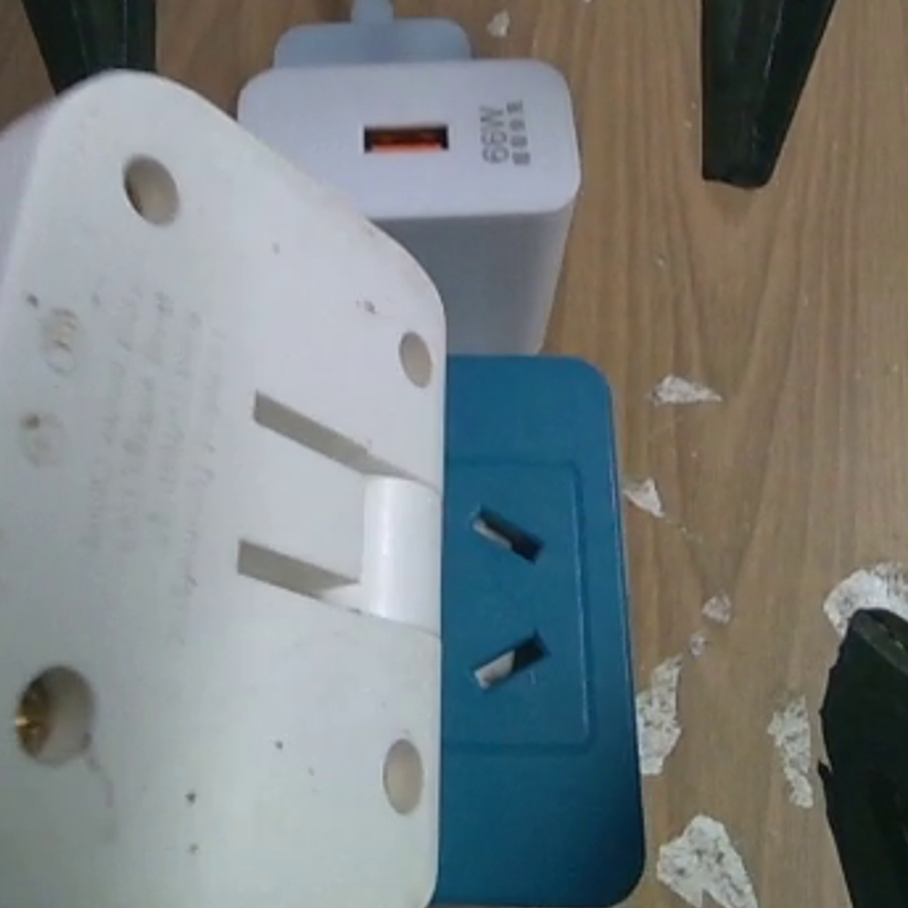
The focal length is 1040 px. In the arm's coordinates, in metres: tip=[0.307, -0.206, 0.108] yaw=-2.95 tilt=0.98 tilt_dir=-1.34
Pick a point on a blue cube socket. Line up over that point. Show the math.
Blue cube socket: pixel (542, 648)
Where the gripper would land: (400, 683)
Offset right in the image ≈ 0.014 m
Offset up in the image ≈ 0.005 m
Image right, in the arm's axes = (cos(yaw), sin(yaw)) = (cos(-2.95), sin(-2.95)) = (-0.982, -0.190)
Image up, in the arm's axes = (-sin(yaw), cos(yaw)) = (0.190, -0.982)
Move = offset right * image right + offset up * image up = 0.014 * (-0.982, -0.190) + 0.005 * (0.190, -0.982) = (-0.013, -0.008) m
New position = tip + move = (0.307, -0.206) + (-0.013, -0.008) = (0.294, -0.214) m
Distance to move = sqrt((-0.013)^2 + (-0.008)^2) = 0.015 m
Lined up to begin with (within 0.02 m)? 0.015 < 0.02, so yes
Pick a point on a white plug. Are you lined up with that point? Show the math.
White plug: pixel (135, 542)
Where the gripper would land: (400, 683)
Offset right in the image ≈ -0.016 m
Offset up in the image ≈ 0.004 m
Image right, in the arm's axes = (cos(yaw), sin(yaw)) = (cos(-2.95), sin(-2.95)) = (-0.982, -0.190)
Image up, in the arm's axes = (-sin(yaw), cos(yaw)) = (0.190, -0.982)
Move = offset right * image right + offset up * image up = -0.016 * (-0.982, -0.190) + 0.004 * (0.190, -0.982) = (0.016, -0.001) m
New position = tip + move = (0.307, -0.206) + (0.016, -0.001) = (0.323, -0.207) m
Distance to move = sqrt(0.016^2 + (-0.001)^2) = 0.016 m
Lined up (within 0.02 m)? 0.016 < 0.02, so yes
